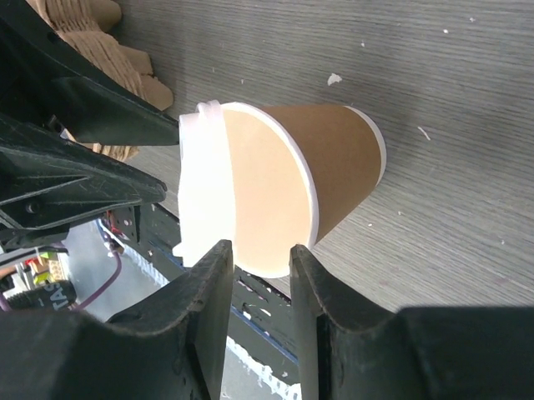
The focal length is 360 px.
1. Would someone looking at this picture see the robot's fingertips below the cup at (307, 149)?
yes
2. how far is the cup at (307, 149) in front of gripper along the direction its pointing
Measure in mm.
30
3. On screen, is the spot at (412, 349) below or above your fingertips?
below
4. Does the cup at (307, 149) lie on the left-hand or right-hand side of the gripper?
right
